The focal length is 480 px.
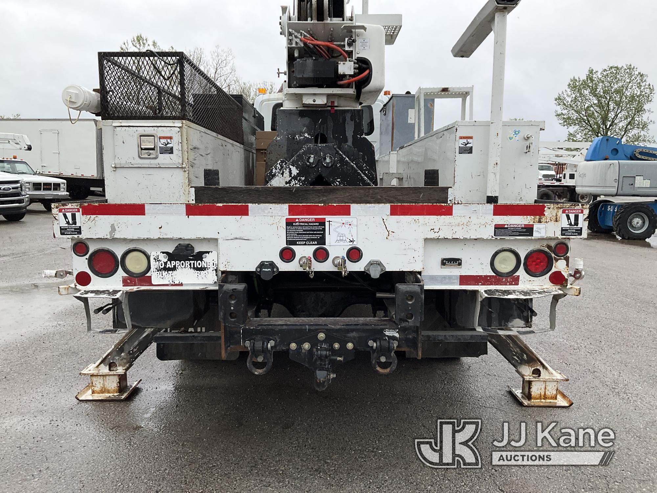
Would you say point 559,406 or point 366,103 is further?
point 366,103

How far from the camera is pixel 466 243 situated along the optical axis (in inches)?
112

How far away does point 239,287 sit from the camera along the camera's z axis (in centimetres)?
263

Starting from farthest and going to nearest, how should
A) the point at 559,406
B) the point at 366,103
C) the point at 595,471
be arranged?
the point at 366,103 → the point at 559,406 → the point at 595,471

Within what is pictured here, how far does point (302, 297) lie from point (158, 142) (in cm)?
142

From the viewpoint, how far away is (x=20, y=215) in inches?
598

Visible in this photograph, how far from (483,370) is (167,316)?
2.70m

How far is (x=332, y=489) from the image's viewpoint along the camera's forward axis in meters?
2.51

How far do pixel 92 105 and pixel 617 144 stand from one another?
47.5ft

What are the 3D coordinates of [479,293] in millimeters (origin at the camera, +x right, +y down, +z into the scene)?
(898, 277, 2852)

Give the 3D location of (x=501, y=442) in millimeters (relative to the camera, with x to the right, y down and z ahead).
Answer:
(1078, 1224, 2986)

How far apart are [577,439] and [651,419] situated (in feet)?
2.22

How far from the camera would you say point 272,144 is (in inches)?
158

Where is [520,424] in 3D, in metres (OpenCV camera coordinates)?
(1.28, 1.19, 3.19)

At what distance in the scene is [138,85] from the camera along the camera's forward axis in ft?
9.66

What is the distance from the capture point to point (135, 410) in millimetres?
3350

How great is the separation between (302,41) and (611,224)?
13548 mm

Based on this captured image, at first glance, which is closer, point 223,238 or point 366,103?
point 223,238

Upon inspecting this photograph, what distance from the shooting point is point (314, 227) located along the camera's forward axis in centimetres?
275

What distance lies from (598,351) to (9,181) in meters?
15.5

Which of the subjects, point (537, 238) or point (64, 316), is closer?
point (537, 238)

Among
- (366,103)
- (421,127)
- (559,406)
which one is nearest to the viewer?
(559,406)

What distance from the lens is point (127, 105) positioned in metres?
2.86
